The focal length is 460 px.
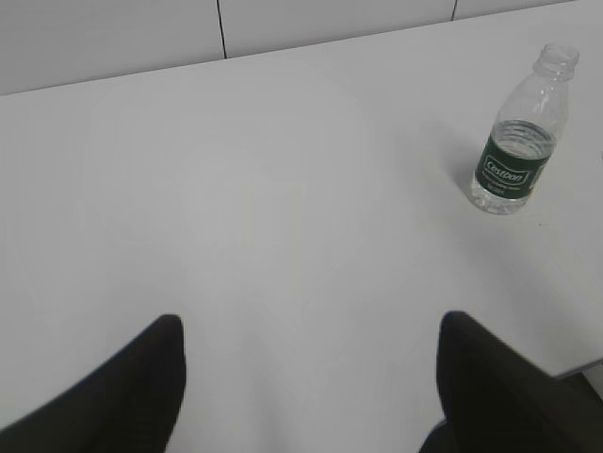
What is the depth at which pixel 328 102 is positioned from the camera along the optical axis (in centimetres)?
62.6

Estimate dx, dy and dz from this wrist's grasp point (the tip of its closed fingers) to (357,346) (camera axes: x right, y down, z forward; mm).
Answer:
(44, 77, 265)

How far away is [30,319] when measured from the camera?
41.3 cm

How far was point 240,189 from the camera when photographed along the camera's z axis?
51.7 centimetres

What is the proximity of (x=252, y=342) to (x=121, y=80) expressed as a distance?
47.2cm

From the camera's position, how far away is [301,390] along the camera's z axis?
361mm

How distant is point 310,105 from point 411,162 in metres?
0.168

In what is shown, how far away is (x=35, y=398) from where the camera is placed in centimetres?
36.4

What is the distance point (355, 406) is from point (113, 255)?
0.270m

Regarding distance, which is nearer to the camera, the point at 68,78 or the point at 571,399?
the point at 571,399

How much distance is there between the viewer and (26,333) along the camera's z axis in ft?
1.325

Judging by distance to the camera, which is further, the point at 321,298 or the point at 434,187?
the point at 434,187

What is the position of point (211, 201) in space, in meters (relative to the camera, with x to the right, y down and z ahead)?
(-0.098, -0.010, 0.505)

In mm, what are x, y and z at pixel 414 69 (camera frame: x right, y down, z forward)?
(164, -206, 677)

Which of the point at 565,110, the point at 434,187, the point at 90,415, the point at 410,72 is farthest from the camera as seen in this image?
the point at 410,72

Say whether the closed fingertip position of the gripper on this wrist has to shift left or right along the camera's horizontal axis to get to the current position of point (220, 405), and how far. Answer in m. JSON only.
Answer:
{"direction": "left", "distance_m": 0.064}

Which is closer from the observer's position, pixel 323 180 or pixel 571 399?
pixel 571 399

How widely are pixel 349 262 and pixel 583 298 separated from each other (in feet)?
0.674

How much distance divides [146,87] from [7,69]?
184 millimetres

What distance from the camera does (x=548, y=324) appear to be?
39.3 centimetres

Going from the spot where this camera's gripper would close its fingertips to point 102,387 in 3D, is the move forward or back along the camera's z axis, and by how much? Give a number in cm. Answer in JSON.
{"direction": "back", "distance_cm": 3.5}

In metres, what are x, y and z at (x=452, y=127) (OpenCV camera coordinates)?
(0.188, -0.104, 0.580)

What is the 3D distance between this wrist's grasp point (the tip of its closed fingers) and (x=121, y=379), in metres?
0.049

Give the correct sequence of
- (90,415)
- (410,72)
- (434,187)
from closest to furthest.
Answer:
(90,415), (434,187), (410,72)

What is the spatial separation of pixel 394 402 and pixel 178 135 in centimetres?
40.4

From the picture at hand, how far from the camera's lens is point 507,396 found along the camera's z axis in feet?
0.274

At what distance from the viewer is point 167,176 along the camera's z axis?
0.534 meters
